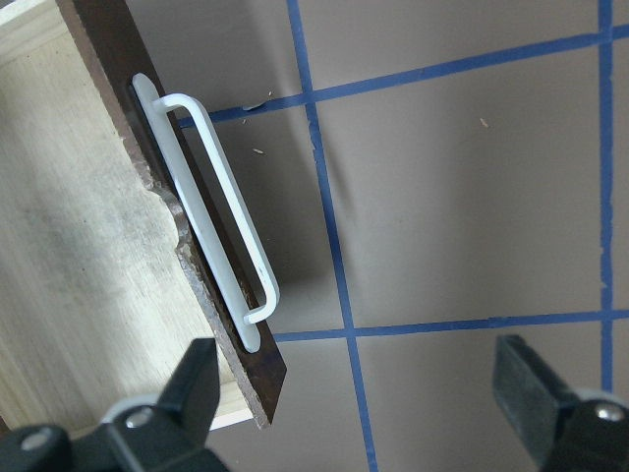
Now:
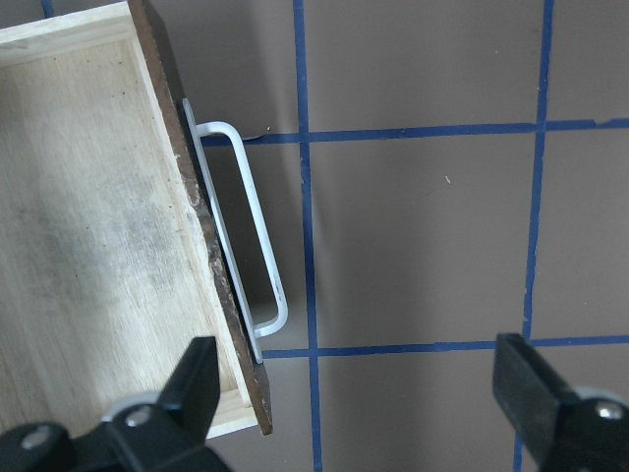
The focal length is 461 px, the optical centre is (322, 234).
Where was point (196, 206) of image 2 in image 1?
[151, 189]
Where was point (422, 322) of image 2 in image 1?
[471, 294]
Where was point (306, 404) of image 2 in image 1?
[351, 386]
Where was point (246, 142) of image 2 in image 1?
[250, 112]
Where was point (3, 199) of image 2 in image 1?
[9, 201]
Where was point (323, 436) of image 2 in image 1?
[374, 419]
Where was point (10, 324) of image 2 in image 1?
[35, 319]
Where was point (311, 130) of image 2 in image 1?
[315, 88]
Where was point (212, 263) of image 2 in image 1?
[179, 249]
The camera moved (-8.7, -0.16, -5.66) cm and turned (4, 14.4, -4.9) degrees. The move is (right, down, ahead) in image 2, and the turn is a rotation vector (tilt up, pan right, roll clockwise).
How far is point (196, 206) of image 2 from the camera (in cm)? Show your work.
Match in image 1: (151, 189)
Lens distortion: small
Corrected for the turn = (151, 189) rotated by (-4, -14.4, 4.9) degrees = (8, 196)
Shift in x = 8 - 196 = -188 px
Pixels from centre = 8 - 322 = -314 px
Depth = (focal length * move right - pixels from centre * move ahead) / shift = (461 * (-8.7) - (-314) * (-5.66)) / (-188) = (-4010.7 - 1777.24) / (-188) = -5787.94 / (-188) = 30.8 cm
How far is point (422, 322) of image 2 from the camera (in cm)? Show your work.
Match in image 1: (471, 294)
Lens distortion: small
Corrected for the turn = (471, 294) rotated by (-4, -14.4, 4.9) degrees = (345, 331)
Shift in x = 345 - 422 = -77 px
Pixels from centre = 345 - 322 = 23 px
Depth = (focal length * move right - pixels from centre * move ahead) / shift = (461 * (-8.7) - 23 * (-5.66)) / (-77) = (-4010.7 - (-130.18)) / (-77) = -3880.52 / (-77) = 50.4 cm
